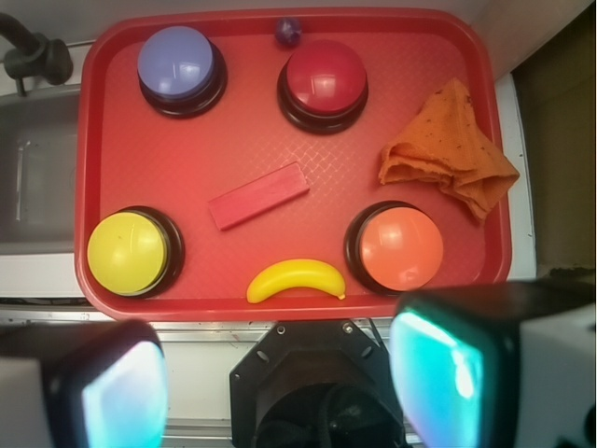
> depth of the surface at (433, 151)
Around 0.266 m.
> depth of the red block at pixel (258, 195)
Around 0.281 m.
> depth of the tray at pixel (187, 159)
Around 0.293 m.
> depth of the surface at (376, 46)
Around 0.305 m.
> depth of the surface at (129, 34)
Around 0.294 m.
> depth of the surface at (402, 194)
Around 0.296 m.
